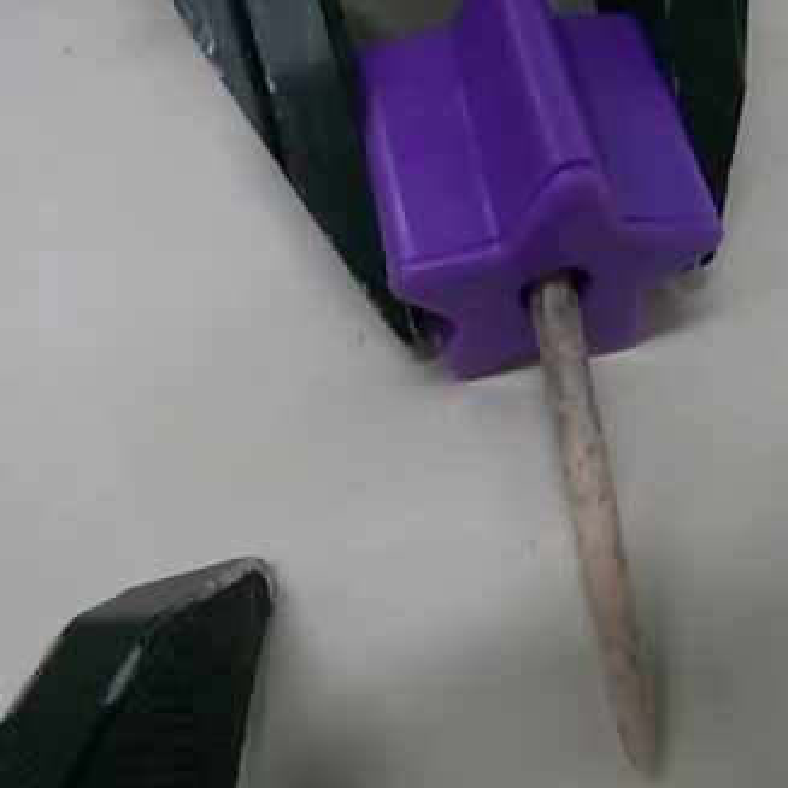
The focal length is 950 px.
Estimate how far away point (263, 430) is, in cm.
10.7
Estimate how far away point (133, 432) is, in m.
0.107
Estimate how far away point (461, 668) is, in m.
0.099
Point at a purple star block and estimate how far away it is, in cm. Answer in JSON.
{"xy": [531, 157], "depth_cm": 8.0}
